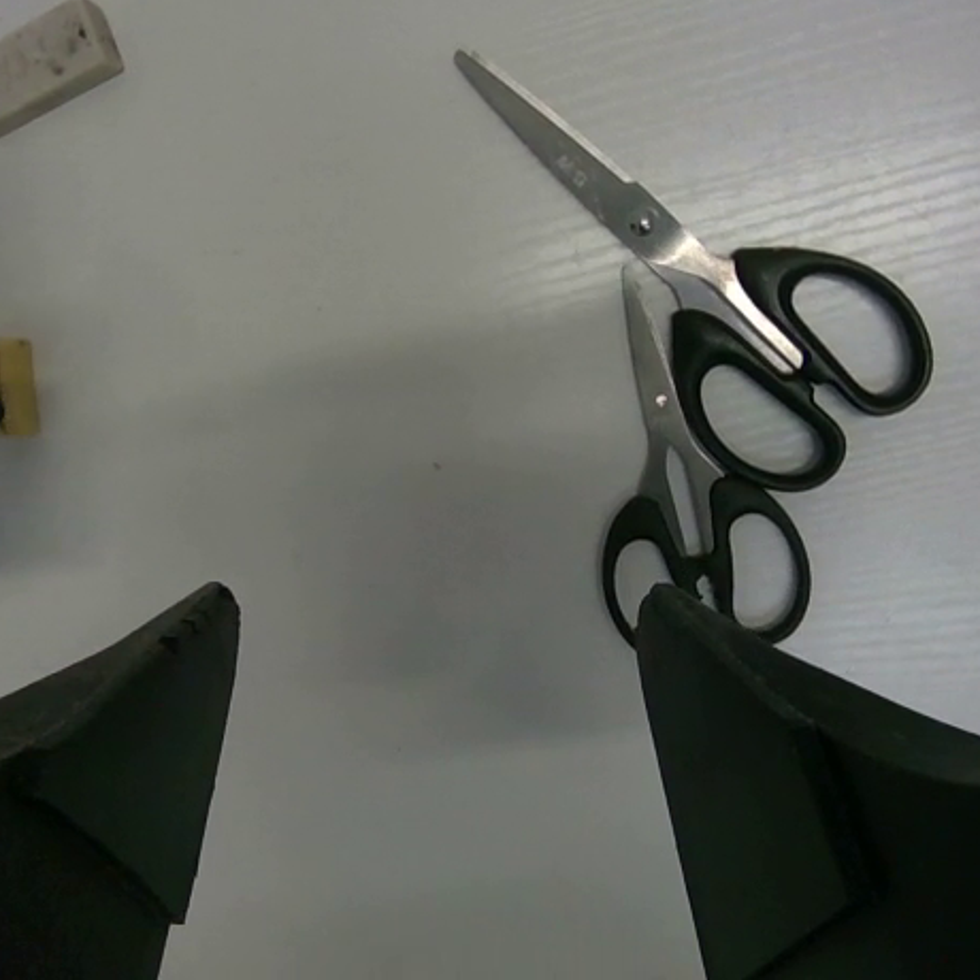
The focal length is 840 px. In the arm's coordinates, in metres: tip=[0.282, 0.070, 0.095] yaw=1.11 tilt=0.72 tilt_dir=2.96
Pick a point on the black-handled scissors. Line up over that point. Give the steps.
Black-handled scissors: pixel (750, 331)
Going straight down, the gripper lands at: (522, 495)
Gap right in the picture: about 0.063 m
Gap up in the picture: about 0.048 m
Picture right, in the arm's axes = (cos(yaw), sin(yaw)) = (cos(1.11), sin(1.11)) = (0.445, 0.896)
Picture up, in the arm's axes = (-sin(yaw), cos(yaw)) = (-0.896, 0.445)
Move = gap right * picture right + gap up * picture up = 0.063 * (0.445, 0.896) + 0.048 * (-0.896, 0.445) = (-0.015, 0.078) m
Goal = tip + move = (0.282, 0.070) + (-0.015, 0.078) = (0.267, 0.148) m
Length of the move = sqrt((-0.015)^2 + 0.078^2) = 0.079 m
Lined up before moving (within 0.02 m)? 0.079 >= 0.02, so no
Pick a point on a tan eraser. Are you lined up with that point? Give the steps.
Tan eraser: pixel (56, 58)
Going straight down, the gripper lands at: (522, 495)
Gap right in the picture: about -0.139 m
Gap up in the picture: about 0.132 m
Picture right, in the arm's axes = (cos(yaw), sin(yaw)) = (cos(1.11), sin(1.11)) = (0.445, 0.896)
Picture up, in the arm's axes = (-sin(yaw), cos(yaw)) = (-0.896, 0.445)
Move = gap right * picture right + gap up * picture up = -0.139 * (0.445, 0.896) + 0.132 * (-0.896, 0.445) = (-0.180, -0.066) m
Goal = tip + move = (0.282, 0.070) + (-0.180, -0.066) = (0.102, 0.004) m
Length of the move = sqrt((-0.180)^2 + (-0.066)^2) = 0.192 m
Lined up (within 0.02 m)? 0.192 >= 0.02, so no
